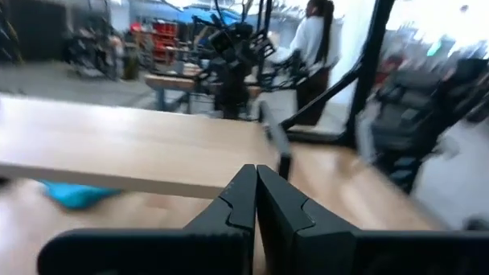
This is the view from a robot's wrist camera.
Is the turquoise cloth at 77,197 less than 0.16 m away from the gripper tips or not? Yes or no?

no

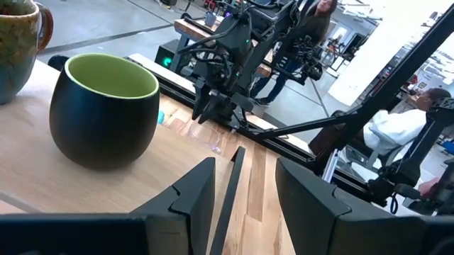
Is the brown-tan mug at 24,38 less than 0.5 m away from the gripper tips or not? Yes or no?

yes

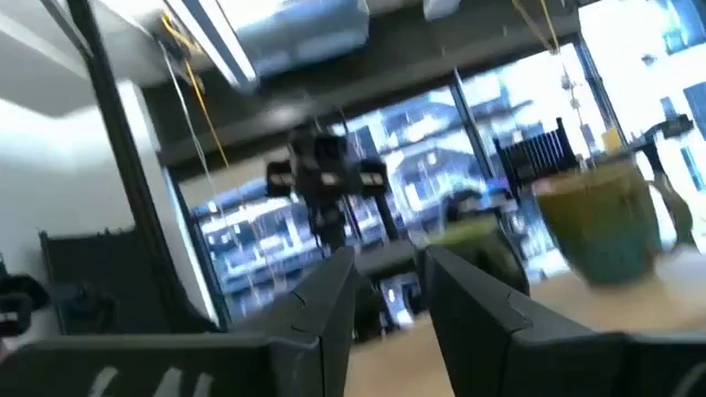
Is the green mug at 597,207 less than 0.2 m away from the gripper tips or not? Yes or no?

no

